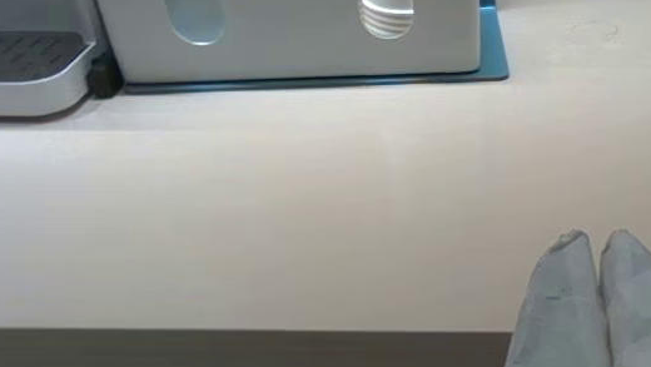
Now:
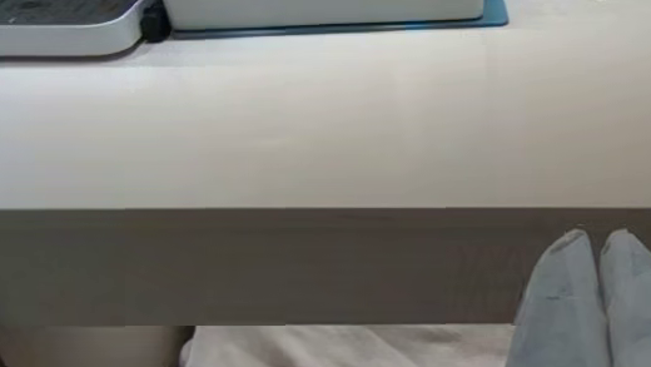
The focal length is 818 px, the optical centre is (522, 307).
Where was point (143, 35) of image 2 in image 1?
[89, 90]
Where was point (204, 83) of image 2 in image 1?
[155, 152]
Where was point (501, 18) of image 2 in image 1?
[500, 70]
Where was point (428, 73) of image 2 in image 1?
[415, 141]
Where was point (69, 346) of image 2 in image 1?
out of view
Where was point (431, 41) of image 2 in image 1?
[419, 100]
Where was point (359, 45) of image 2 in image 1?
[338, 104]
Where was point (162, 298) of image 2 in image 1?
out of view
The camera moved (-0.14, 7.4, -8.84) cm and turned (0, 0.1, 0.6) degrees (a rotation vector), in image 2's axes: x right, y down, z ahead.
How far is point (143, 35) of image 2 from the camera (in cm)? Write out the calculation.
In image 1: (89, 90)
Lens distortion: small
Without the rotation = (89, 90) rotated by (0, -0.1, -0.6) degrees = (85, 94)
Shift in y = 94 − 35 = 59 px
Pixels from centre = 94 − 307 = -213 px
Depth = (focal length × move down − pixels from centre × move ahead) / shift = (818 × 7.4 − (-213) × (-8.84)) / 59 = (6053.2 − 1882.92) / 59 = 4170.28 / 59 = 70.7 cm
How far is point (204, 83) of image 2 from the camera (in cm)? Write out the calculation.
In image 1: (155, 152)
Lens distortion: small
Without the rotation = (155, 152) rotated by (0, -0.1, -0.6) degrees = (152, 156)
Shift in y = 156 − 83 = 73 px
Pixels from centre = 156 − 307 = -151 px
Depth = (focal length × move down − pixels from centre × move ahead) / shift = (818 × 7.4 − (-151) × (-8.84)) / 73 = (6053.2 − 1334.84) / 73 = 4718.36 / 73 = 64.6 cm
